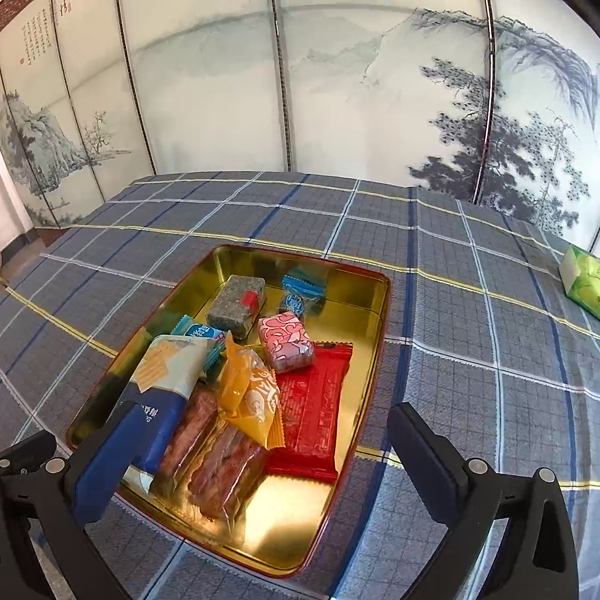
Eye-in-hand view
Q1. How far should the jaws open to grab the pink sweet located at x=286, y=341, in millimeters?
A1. around 32 mm

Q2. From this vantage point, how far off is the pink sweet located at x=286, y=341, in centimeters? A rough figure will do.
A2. around 21 cm

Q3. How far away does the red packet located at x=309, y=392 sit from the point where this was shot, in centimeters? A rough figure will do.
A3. around 21 cm

